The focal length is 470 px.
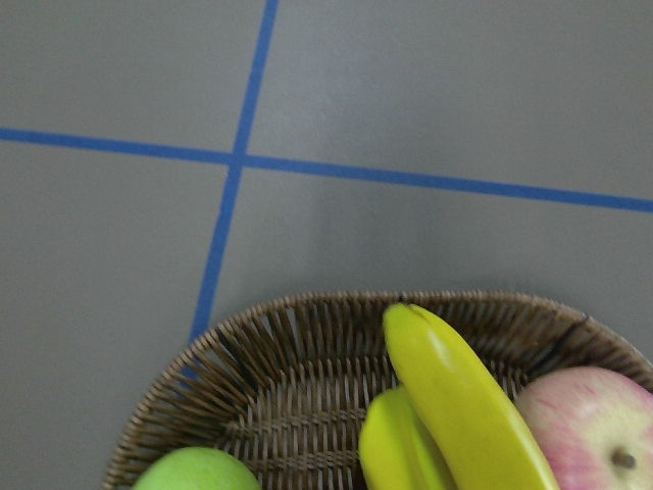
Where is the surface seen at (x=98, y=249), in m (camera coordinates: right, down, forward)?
(-0.146, 0.004, 0.302)

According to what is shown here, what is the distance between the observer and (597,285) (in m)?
0.316

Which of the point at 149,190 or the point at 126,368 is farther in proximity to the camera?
the point at 149,190

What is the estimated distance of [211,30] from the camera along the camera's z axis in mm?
356

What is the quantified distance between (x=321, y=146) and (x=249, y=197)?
0.063 metres

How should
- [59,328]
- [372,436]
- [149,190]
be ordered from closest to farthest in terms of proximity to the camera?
[372,436] → [59,328] → [149,190]

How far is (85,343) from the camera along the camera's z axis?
28.4cm

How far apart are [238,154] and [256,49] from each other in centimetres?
8.8

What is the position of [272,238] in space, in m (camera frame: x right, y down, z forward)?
(-0.036, -0.003, 0.311)

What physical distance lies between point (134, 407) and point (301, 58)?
0.868ft

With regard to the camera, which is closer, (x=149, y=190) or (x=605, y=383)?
(x=605, y=383)

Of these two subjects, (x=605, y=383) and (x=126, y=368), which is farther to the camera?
(x=126, y=368)

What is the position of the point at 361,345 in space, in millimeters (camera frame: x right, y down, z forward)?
(20, 60, 274)

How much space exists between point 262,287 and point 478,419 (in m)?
0.173

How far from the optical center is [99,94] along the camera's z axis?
334mm

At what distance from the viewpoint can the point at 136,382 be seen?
0.917ft

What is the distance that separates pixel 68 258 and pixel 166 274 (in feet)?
0.206

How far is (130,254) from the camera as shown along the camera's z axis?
0.302 metres

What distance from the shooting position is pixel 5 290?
0.291 metres

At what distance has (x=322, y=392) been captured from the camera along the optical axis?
271 mm

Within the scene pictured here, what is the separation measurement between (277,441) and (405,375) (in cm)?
11.7

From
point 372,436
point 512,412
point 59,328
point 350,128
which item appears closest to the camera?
point 512,412

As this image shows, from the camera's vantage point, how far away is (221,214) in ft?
1.029
